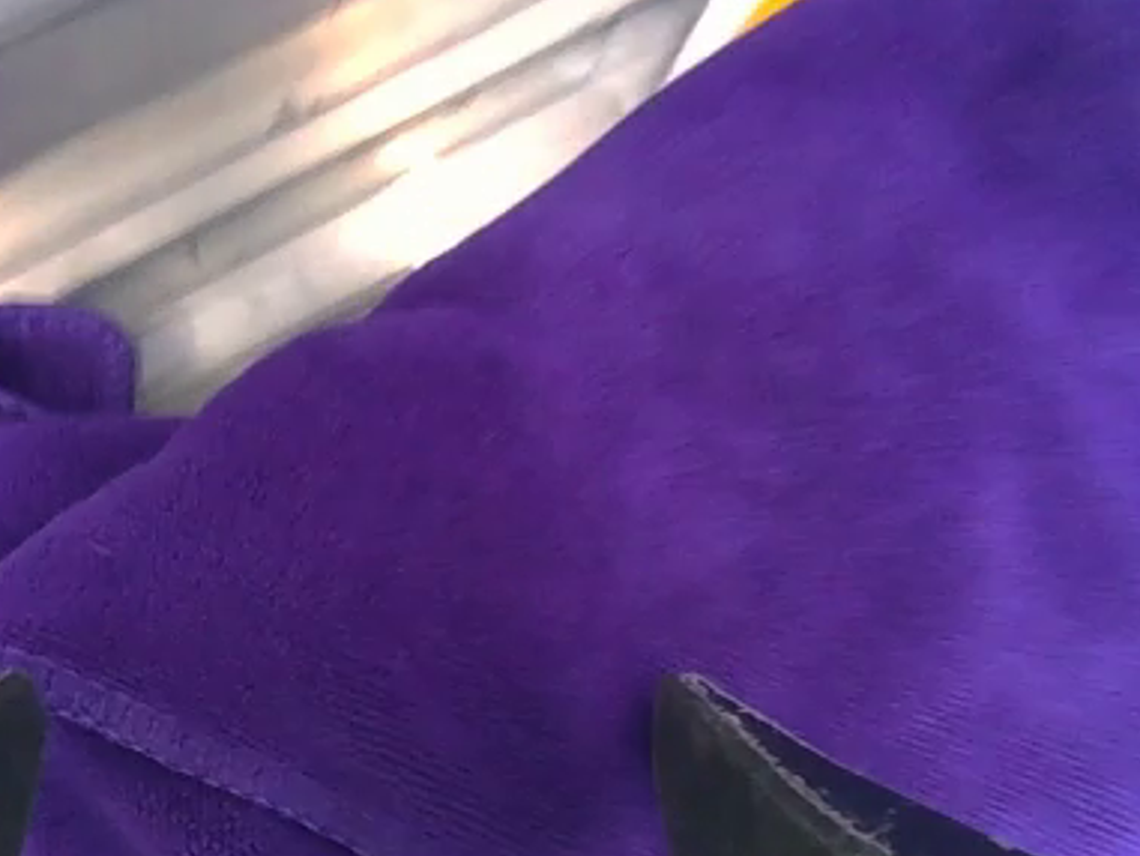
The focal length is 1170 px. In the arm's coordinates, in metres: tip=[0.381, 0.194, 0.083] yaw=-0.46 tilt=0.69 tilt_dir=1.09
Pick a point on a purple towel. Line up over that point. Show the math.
Purple towel: at (896, 396)
Where the gripper would land: (340, 702)
Error right in the picture ≈ 0.082 m
Error up in the picture ≈ 0.037 m
Picture right, in the arm's axes = (cos(yaw), sin(yaw)) = (cos(-0.46), sin(-0.46)) = (0.896, -0.444)
Picture up, in the arm's axes = (-sin(yaw), cos(yaw)) = (0.444, 0.896)
Move = error right × picture right + error up × picture up = 0.082 × (0.896, -0.444) + 0.037 × (0.444, 0.896) = (0.090, -0.003) m
Target = tip + move = (0.381, 0.194) + (0.090, -0.003) = (0.471, 0.191) m
Distance to move = √(0.090² + (-0.003)²) = 0.090 m
Lined up already (within 0.02 m)? 0.090 ≥ 0.02, so no
